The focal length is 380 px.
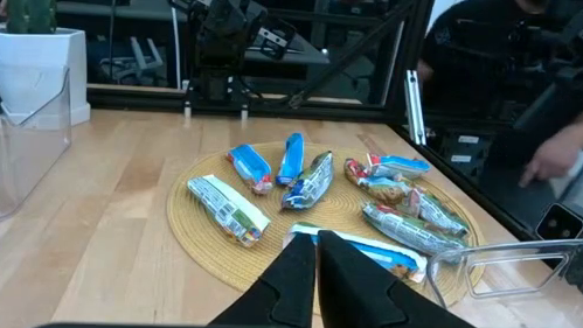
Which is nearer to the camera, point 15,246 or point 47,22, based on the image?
point 15,246

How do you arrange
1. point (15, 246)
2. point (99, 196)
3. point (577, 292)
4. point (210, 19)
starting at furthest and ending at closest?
point (210, 19), point (99, 196), point (577, 292), point (15, 246)

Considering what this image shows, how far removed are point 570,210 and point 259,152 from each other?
1.306 ft

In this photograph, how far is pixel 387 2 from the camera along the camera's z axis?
75.8cm

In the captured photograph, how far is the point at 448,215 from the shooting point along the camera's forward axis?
0.430 m

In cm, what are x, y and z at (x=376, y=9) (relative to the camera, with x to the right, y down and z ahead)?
(16.5, -30.2, 76.8)

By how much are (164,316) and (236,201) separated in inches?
5.41

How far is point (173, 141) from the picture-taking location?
0.602 metres

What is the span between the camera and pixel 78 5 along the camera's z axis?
3.051 feet

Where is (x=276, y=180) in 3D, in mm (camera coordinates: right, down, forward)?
(-21, 22, 488)

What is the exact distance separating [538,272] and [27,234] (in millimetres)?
516

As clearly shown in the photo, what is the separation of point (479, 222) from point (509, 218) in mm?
43

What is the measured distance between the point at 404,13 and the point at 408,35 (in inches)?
1.55

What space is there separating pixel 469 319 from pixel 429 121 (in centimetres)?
58.9

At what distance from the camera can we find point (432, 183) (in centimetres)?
55.0

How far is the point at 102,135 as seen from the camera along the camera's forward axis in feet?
1.950

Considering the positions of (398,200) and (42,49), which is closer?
(398,200)

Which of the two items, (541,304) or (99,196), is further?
(99,196)

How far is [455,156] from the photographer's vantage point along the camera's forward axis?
867 mm

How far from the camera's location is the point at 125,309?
10.99 inches

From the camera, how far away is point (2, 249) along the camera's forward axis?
0.325m

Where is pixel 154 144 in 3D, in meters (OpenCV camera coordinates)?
(-0.217, -0.031, 0.588)

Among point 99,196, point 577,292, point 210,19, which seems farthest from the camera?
point 210,19
